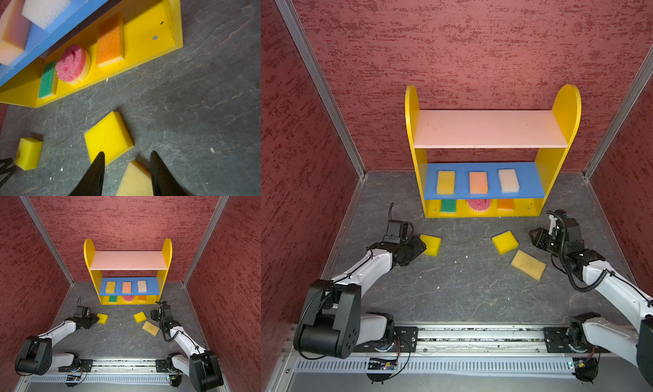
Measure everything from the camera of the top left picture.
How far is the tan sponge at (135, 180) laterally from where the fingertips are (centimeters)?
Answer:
Right by 1.7 centimeters.
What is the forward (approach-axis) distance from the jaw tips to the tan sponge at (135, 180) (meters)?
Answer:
Approx. 0.034 meters.
